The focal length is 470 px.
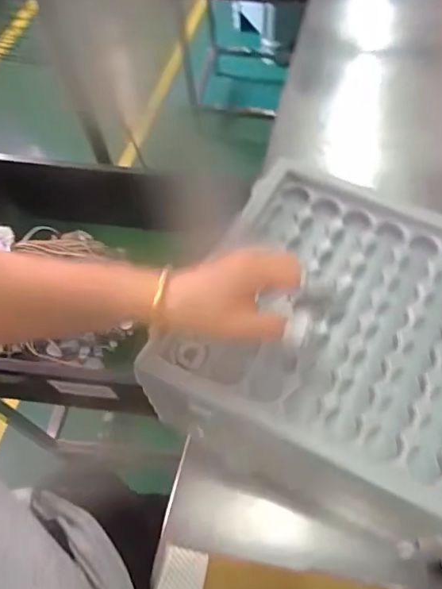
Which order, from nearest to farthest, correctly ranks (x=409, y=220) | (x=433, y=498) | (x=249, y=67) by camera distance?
(x=433, y=498) < (x=409, y=220) < (x=249, y=67)

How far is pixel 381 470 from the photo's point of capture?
33.8cm

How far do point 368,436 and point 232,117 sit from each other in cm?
199.6

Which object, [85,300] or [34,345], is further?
[34,345]

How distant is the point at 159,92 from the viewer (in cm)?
217.2

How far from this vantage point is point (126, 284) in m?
0.357

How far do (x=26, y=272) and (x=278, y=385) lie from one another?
21.4cm

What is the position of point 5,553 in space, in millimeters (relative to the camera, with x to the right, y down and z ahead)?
(-103, 126, 225)

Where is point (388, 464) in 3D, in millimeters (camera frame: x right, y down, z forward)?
(131, 134, 342)

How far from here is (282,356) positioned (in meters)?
0.407

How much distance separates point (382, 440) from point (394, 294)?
14.5cm

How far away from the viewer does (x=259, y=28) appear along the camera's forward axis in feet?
8.003

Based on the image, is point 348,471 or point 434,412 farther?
point 434,412

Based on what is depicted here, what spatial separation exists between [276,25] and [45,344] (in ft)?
6.821

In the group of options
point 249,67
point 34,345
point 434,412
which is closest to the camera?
point 434,412

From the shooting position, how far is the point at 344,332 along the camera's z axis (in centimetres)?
42.0

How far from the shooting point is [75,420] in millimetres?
1348

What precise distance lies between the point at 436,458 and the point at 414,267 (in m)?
0.191

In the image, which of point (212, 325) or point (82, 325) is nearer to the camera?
point (212, 325)

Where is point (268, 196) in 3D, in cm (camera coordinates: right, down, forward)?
(5.3, -9.9, 51.0)

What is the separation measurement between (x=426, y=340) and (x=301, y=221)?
0.176 m

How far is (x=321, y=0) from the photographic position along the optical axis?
1.007 m

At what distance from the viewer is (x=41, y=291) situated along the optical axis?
1.211 feet
